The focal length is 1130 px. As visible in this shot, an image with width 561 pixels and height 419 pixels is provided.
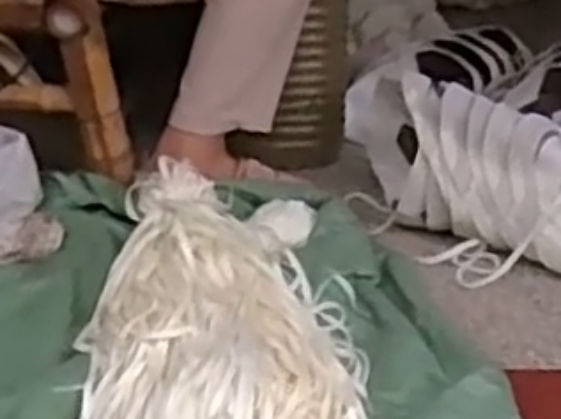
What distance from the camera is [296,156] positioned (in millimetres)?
1603

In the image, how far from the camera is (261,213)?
136.3 centimetres

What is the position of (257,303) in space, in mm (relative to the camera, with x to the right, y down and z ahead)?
(-23, 95, 1151)

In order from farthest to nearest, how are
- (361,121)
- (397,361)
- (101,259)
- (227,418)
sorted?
(361,121), (101,259), (397,361), (227,418)

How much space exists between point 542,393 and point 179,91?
1.989 feet

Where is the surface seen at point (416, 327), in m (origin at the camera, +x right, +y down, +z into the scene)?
(0.147, 0.128, 1.208)

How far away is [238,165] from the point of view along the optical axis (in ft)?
4.88

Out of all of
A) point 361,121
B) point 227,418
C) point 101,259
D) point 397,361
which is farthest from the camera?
point 361,121

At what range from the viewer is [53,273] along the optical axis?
1329 mm

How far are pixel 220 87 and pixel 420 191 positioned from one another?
289mm

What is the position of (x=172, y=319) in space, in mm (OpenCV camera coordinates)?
(-104, 106, 1109)

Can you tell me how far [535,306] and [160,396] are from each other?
1.551 ft

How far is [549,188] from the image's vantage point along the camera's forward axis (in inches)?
50.88

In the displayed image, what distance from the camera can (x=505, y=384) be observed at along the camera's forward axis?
1089 mm

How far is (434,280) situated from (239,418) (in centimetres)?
40.0

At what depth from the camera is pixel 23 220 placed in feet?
4.45

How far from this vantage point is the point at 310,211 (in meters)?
1.36

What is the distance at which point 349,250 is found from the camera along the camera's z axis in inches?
52.34

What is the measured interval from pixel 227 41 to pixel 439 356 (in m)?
0.51

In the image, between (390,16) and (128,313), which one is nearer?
(128,313)

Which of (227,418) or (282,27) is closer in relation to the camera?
(227,418)

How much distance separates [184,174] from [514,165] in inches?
15.53

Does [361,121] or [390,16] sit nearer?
[361,121]
